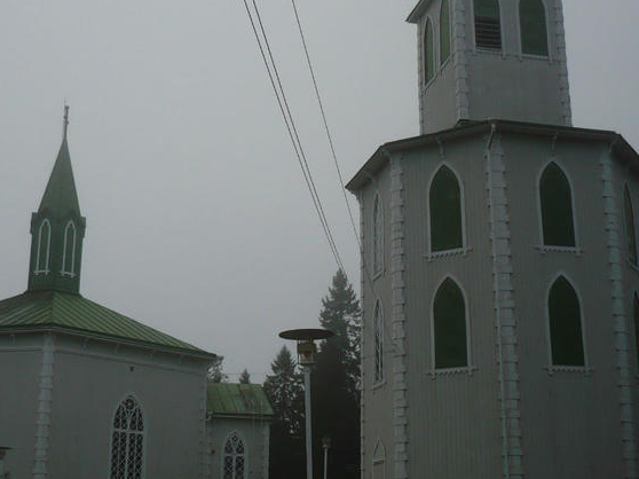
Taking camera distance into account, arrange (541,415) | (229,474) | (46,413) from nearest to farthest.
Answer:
(541,415) → (46,413) → (229,474)

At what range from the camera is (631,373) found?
21.6m

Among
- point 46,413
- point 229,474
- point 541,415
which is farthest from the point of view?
point 229,474

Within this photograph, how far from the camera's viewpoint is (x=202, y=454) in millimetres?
34371

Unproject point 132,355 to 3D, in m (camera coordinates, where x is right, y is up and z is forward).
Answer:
(-6.73, -4.19, 33.04)

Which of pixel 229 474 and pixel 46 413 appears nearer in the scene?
pixel 46 413

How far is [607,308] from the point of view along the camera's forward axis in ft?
71.8

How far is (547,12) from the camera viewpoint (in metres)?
25.3

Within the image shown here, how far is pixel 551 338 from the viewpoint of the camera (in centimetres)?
2142

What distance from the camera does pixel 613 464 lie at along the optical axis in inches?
821

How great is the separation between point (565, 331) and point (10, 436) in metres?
18.3

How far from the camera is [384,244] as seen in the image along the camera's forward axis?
941 inches

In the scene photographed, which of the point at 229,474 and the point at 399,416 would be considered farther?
the point at 229,474

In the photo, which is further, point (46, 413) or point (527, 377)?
point (46, 413)

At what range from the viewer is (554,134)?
74.1 ft

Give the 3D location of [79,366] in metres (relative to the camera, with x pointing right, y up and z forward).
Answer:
(-8.23, -4.35, 31.40)

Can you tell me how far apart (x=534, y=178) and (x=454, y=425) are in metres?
6.13

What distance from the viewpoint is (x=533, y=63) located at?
2468 centimetres

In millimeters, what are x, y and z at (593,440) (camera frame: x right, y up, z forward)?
(5985, -4402, 20932)

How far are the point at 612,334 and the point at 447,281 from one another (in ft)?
12.6

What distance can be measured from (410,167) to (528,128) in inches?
117

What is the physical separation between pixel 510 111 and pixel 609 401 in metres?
7.56

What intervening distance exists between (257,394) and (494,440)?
21617mm
